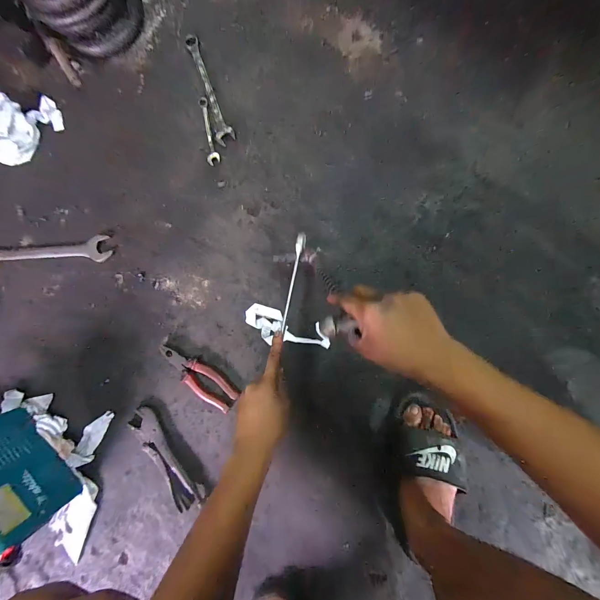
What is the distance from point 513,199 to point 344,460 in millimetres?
618

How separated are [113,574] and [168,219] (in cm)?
75.2

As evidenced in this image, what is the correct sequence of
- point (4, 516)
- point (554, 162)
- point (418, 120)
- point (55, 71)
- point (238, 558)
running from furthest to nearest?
point (55, 71) → point (418, 120) → point (554, 162) → point (4, 516) → point (238, 558)

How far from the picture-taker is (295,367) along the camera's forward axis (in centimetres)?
58.8

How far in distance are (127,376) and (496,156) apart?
913 millimetres

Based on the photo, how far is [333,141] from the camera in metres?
0.64

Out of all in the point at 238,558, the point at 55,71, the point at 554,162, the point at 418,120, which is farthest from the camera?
the point at 55,71

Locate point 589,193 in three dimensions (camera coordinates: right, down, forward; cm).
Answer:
(53.8, -19.8, 52.4)

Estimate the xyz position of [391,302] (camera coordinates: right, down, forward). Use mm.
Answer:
(101, 3, 314)

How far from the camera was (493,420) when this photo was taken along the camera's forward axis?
262mm

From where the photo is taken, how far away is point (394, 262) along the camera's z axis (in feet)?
1.91

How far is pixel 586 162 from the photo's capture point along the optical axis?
512mm

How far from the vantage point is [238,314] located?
0.61 meters

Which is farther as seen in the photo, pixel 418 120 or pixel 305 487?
pixel 418 120

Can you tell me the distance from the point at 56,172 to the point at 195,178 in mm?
368

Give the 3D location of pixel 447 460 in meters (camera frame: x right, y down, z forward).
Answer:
(0.251, 0.273, 0.480)

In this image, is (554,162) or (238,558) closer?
(238,558)

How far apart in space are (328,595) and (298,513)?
138 mm

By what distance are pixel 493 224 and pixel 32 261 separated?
1.02m

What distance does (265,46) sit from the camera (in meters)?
0.68

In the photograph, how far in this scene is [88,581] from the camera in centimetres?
57.5

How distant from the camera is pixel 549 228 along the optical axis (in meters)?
0.55
